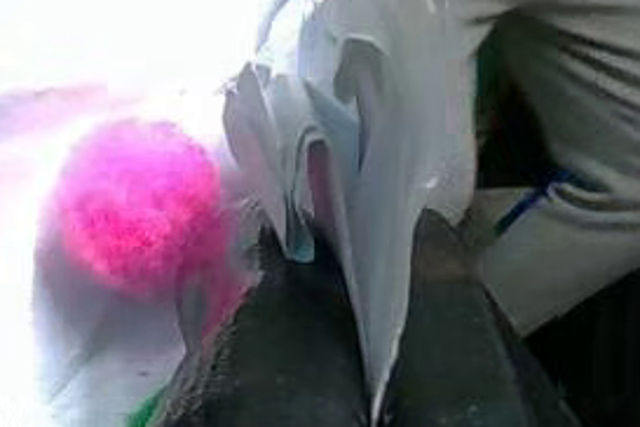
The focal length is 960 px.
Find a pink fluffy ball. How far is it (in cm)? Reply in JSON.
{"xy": [137, 202], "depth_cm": 11.6}
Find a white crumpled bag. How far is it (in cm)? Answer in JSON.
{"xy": [141, 69], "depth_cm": 12.2}
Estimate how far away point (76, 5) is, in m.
0.124
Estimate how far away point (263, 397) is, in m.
0.062
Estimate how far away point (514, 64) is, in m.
0.991
